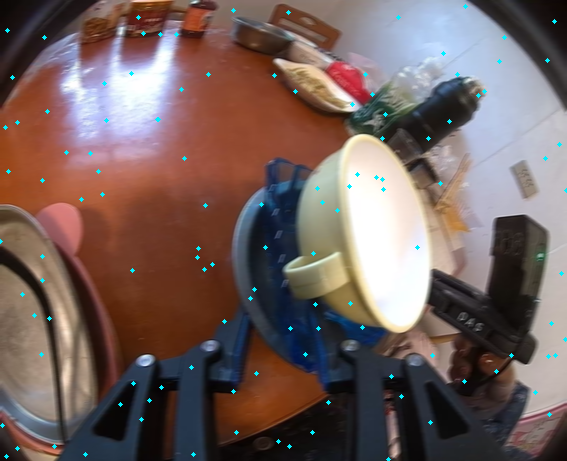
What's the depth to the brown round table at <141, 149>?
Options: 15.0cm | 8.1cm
15.0cm
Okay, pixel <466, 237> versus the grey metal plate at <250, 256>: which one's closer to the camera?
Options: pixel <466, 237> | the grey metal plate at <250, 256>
the grey metal plate at <250, 256>
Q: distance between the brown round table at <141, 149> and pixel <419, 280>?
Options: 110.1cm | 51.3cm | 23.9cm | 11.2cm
23.9cm
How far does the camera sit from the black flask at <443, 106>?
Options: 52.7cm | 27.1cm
27.1cm
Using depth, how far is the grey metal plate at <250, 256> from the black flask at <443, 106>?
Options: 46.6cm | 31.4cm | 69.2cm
46.6cm
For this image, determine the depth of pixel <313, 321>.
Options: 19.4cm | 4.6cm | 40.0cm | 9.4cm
9.4cm
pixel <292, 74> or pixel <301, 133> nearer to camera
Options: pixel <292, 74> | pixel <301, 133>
pixel <301, 133>
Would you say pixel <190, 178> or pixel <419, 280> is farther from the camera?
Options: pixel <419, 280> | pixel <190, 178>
pixel <190, 178>
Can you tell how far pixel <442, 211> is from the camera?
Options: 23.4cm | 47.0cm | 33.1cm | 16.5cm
47.0cm
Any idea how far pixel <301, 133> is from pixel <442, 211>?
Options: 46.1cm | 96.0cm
46.1cm
